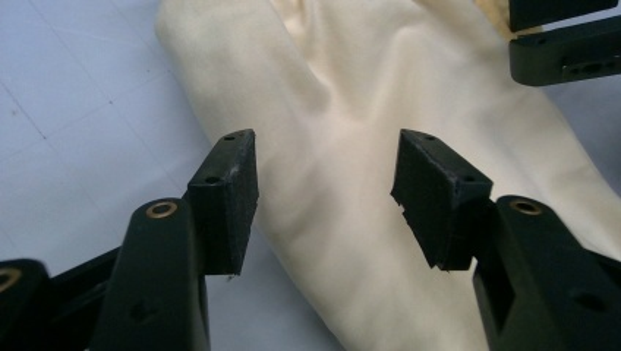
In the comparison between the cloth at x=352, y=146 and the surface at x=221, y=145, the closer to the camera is the surface at x=221, y=145.
